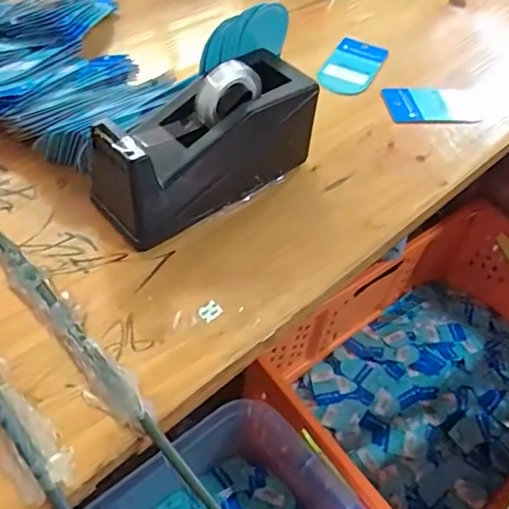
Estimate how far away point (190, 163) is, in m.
0.303
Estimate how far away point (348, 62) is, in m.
0.473
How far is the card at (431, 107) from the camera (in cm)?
45.2
